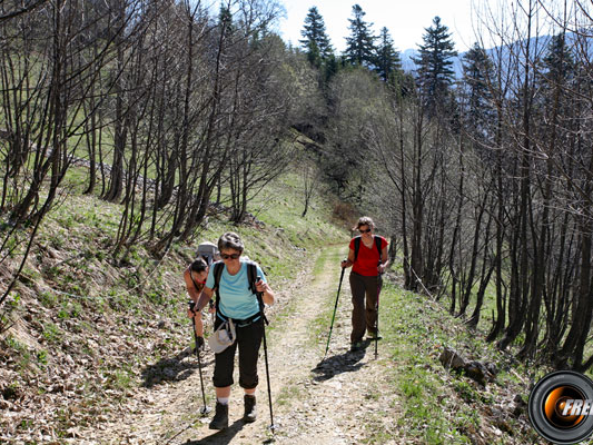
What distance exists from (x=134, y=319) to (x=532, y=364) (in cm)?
970

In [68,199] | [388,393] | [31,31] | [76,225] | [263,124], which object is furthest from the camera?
[263,124]

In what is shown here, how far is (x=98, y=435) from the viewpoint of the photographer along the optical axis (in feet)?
17.3

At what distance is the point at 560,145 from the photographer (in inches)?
354

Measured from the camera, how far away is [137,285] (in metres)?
9.91

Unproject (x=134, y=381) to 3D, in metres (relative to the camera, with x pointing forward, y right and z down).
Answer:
(6.85, -2.47, 2.41)

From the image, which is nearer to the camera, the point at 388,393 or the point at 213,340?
the point at 213,340

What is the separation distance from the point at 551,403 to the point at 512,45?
21.7ft

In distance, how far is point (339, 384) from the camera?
6.66 m

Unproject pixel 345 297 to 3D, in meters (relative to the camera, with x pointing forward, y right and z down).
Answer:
(14.01, 1.51, 2.32)

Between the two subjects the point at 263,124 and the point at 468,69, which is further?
the point at 263,124

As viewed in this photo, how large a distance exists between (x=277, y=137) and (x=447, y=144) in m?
10.2

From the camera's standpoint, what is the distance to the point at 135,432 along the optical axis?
547cm

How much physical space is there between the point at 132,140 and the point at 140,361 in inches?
197

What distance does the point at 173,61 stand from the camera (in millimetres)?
10242

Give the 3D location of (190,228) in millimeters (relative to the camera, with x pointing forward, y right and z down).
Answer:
(13988, -3276, 189)

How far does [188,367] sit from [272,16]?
9.83 metres

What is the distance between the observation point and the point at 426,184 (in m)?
18.1

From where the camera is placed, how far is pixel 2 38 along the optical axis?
457cm

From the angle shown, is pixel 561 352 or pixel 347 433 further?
pixel 561 352

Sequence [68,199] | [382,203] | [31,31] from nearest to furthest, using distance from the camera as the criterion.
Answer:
[31,31] → [68,199] → [382,203]

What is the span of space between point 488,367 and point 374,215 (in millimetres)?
27605

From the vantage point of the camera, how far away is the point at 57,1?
15.2 ft
